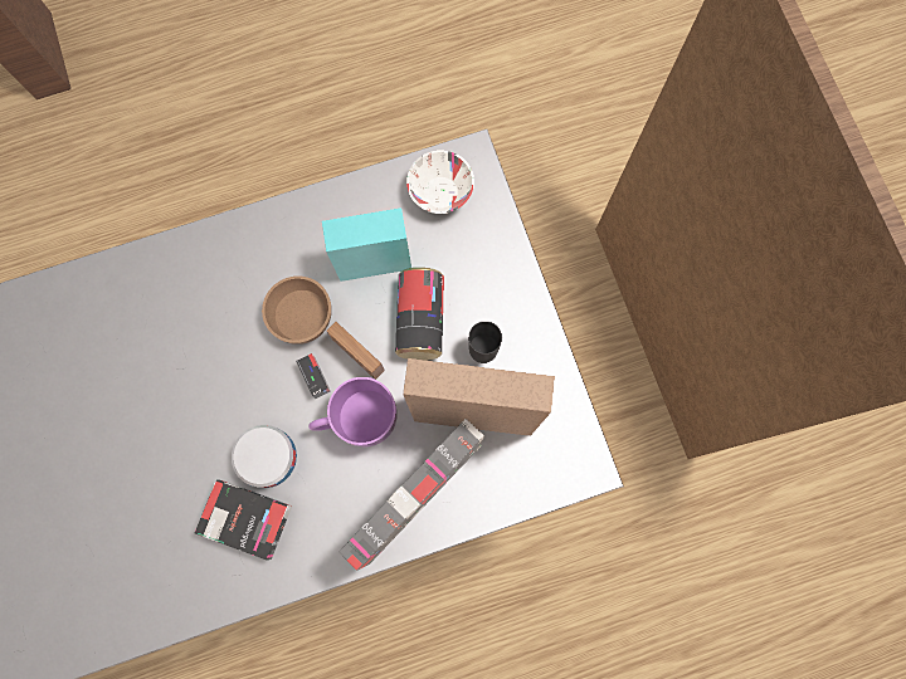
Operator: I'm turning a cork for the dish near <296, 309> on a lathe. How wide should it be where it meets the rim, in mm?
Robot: 90 mm
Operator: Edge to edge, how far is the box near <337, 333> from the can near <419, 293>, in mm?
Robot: 26 mm
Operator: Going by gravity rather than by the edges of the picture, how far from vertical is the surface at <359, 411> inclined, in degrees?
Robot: 90°
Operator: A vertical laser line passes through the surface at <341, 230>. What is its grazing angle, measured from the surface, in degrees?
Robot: 90°
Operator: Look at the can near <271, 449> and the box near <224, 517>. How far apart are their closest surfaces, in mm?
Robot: 8 mm
